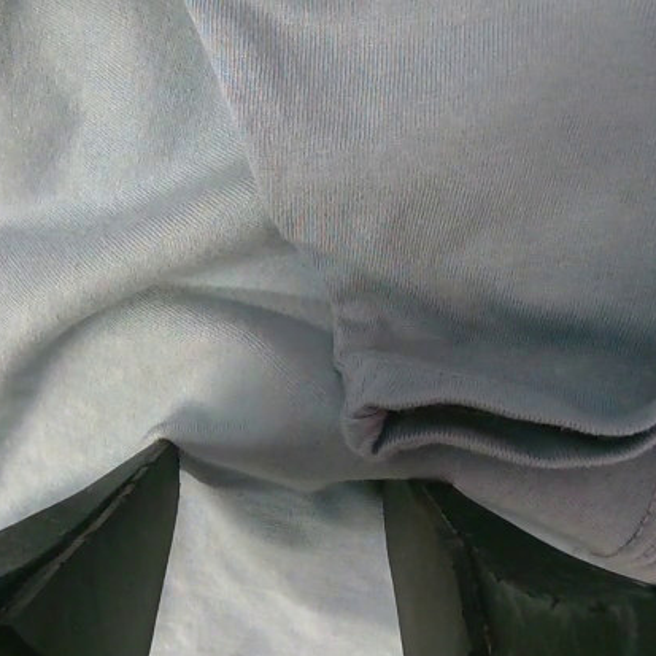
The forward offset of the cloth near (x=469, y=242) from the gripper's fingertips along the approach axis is 0.9 centimeters.
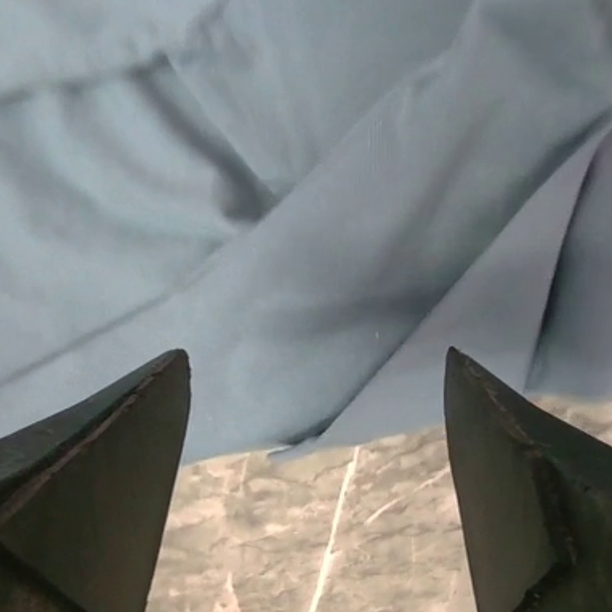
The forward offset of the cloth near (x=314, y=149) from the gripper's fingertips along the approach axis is 10.0 centimeters.
